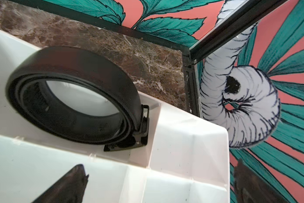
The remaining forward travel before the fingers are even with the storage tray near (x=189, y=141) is 13.4 cm.
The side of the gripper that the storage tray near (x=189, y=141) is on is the right.
